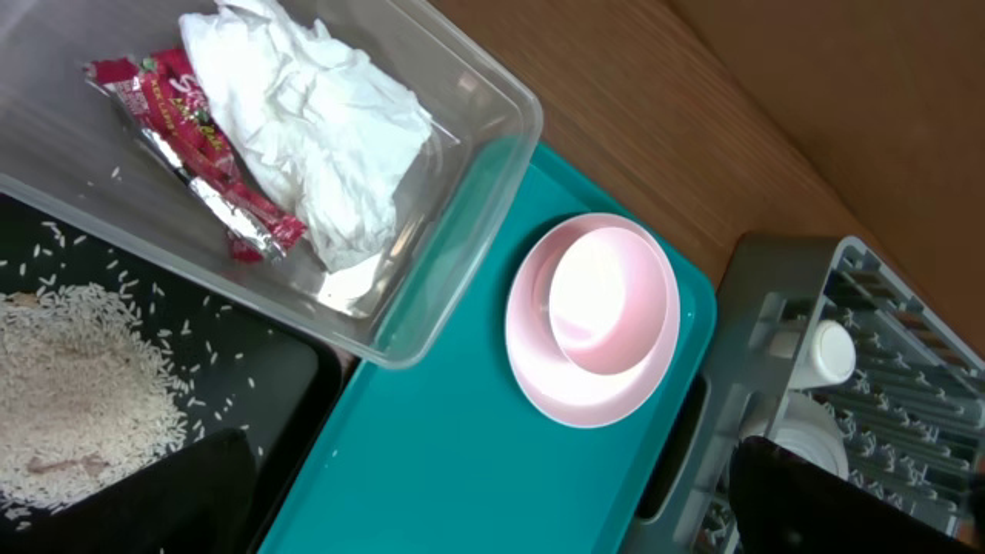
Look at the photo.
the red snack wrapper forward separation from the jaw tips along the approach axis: 22.0 cm
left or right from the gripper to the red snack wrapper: left
